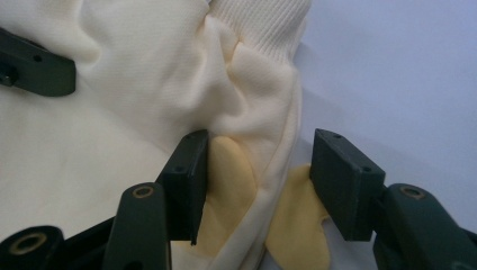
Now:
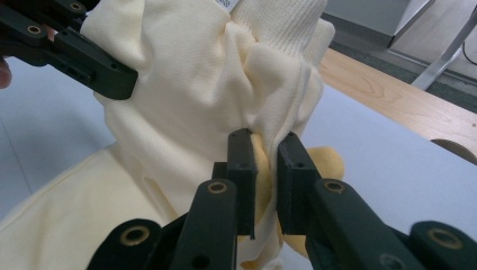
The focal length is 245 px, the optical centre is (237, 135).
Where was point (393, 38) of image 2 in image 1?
out of view
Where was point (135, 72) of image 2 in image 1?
moved
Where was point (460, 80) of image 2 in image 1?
out of view
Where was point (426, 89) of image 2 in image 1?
out of view
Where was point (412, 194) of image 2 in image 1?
out of view
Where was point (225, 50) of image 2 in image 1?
moved
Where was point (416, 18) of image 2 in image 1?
out of view
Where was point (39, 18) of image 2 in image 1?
out of view
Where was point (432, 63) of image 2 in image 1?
out of view
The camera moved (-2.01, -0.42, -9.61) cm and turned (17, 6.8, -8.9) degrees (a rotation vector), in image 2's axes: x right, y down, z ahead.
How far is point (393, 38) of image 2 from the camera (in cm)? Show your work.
Match in image 1: out of view, so can't triangulate
Depth by eye ≈ 137.9 cm
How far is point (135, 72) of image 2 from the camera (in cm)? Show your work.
Match in image 1: it moved, so can't triangulate
Depth by eye ≈ 11.5 cm
